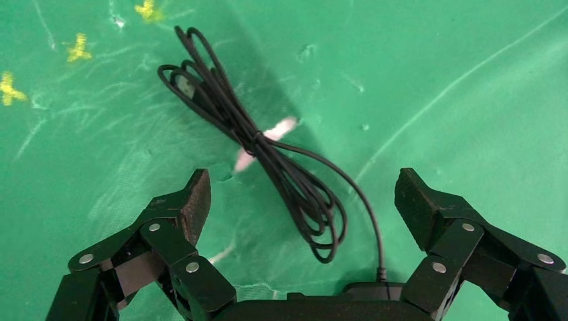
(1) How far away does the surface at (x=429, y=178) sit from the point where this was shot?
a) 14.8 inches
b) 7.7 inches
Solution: b)
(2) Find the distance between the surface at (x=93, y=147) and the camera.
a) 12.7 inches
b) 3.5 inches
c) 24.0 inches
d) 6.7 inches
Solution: d)
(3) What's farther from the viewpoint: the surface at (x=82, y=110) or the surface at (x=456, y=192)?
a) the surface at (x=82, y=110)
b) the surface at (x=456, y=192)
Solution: b)
